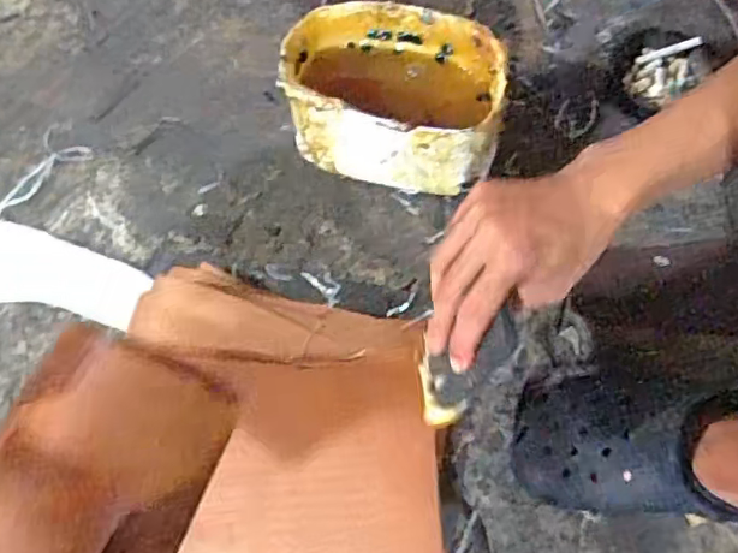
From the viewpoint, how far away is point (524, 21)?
754 millimetres

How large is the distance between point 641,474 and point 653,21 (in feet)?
1.556

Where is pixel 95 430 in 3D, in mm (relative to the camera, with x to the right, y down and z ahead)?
(-148, 82, 382)

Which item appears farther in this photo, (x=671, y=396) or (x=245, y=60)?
(x=245, y=60)

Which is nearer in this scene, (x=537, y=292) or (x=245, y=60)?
(x=537, y=292)

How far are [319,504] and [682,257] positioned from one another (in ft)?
1.305

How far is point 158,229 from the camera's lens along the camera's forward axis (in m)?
0.692

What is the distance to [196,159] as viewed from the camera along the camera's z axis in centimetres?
71.8

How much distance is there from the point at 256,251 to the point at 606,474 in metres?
0.367

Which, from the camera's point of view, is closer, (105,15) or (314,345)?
(314,345)

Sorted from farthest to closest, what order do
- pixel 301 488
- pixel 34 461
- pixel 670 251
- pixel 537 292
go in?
pixel 670 251 > pixel 301 488 > pixel 537 292 > pixel 34 461

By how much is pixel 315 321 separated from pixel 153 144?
0.292 metres

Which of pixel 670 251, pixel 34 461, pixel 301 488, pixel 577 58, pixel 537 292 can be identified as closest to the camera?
pixel 34 461

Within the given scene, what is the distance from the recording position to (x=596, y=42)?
0.735 meters

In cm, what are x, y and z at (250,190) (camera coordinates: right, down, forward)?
(-12.1, -8.9, 70.1)

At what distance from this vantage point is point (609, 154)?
1.489 ft

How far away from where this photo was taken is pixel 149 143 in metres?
0.729

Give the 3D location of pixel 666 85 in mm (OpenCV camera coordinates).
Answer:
(305, -196, 697)

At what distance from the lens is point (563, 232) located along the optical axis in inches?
17.06

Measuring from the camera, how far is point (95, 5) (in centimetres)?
80.4

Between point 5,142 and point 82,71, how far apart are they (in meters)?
0.114

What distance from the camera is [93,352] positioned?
0.398 meters

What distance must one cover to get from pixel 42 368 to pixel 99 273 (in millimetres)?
285
